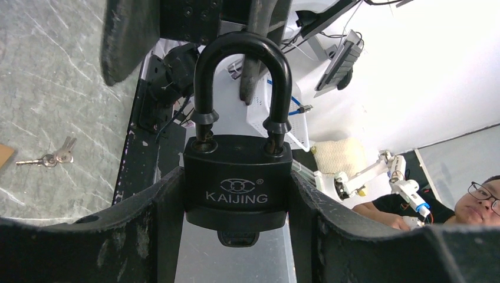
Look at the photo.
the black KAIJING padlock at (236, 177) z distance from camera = 4.6 in
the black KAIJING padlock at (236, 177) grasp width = 1.7 in
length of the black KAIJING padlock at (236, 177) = 3.6 in
